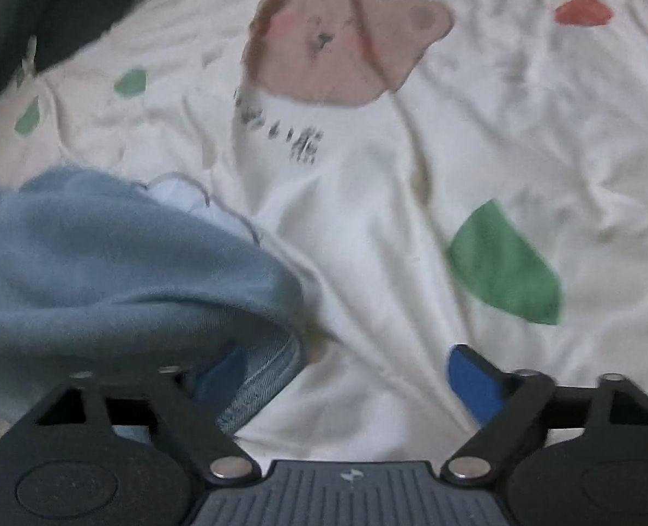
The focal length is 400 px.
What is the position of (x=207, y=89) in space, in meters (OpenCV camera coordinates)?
(-0.106, -0.153, 0.323)

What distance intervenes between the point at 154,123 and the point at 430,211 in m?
0.257

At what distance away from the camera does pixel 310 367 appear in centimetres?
20.9

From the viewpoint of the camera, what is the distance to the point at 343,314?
216mm

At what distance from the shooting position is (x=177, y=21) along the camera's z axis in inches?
15.58

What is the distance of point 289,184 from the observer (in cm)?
26.0

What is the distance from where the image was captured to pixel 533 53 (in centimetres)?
26.3

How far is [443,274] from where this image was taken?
0.210 m

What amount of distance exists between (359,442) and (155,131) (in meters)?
0.297

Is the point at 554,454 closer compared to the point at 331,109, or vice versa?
the point at 554,454

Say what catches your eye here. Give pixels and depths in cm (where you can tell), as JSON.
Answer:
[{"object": "cream bear-print sheet", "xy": [412, 157], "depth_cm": 24.5}, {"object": "stitched hem", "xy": [260, 385], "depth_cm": 20.6}, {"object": "jeans", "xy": [102, 266]}]

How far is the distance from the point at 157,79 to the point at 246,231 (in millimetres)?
229

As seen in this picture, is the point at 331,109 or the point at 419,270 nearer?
the point at 419,270

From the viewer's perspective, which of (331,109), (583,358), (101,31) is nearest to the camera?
(583,358)

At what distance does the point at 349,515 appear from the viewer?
48 mm

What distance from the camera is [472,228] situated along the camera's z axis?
218 mm

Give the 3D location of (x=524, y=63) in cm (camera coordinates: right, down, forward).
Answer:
(15.7, -15.9, 26.1)

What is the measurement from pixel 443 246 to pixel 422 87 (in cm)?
13.2
